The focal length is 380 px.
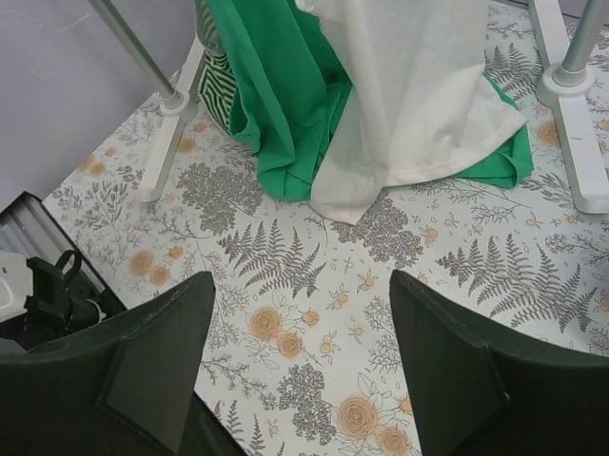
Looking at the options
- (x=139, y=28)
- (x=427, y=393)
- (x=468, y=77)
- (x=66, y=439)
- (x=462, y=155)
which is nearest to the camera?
(x=66, y=439)

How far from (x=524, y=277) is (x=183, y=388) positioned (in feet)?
1.30

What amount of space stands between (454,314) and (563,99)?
487 mm

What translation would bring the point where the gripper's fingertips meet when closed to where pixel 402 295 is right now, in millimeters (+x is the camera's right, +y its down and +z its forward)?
(36, 4, -15)

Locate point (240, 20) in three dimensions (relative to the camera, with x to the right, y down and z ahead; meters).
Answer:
(-0.056, -0.183, 0.319)

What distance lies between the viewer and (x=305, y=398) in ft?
1.34

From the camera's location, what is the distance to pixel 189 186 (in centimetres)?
57.0

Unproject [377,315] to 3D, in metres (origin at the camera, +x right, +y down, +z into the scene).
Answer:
(0.082, 0.095, 0.423)

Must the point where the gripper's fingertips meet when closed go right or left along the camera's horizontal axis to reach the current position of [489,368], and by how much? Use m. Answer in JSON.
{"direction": "right", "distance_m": 0.036}

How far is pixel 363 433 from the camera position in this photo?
1.246 ft

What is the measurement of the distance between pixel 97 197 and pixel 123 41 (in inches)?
9.78

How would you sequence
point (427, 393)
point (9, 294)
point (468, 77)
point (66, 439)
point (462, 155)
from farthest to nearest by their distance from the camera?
1. point (462, 155)
2. point (468, 77)
3. point (9, 294)
4. point (427, 393)
5. point (66, 439)

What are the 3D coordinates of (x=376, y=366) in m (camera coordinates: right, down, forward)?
(0.077, 0.145, 0.402)

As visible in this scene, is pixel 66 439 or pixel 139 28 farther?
pixel 139 28

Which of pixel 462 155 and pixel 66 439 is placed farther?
pixel 462 155

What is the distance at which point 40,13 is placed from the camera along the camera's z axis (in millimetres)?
539

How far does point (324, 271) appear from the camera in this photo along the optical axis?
1.512 feet

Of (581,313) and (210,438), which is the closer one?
(581,313)

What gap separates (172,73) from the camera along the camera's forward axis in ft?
2.40

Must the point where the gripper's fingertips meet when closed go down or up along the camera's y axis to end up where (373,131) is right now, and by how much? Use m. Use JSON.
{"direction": "up", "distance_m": 0.122}

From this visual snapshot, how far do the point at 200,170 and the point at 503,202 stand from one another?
1.396ft

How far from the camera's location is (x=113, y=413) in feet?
0.24

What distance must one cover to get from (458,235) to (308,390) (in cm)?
24.7

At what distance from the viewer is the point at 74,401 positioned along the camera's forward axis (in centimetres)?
6.1

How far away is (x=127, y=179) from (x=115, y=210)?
0.189ft

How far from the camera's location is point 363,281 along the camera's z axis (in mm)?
444

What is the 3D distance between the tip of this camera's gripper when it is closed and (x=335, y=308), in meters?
0.30
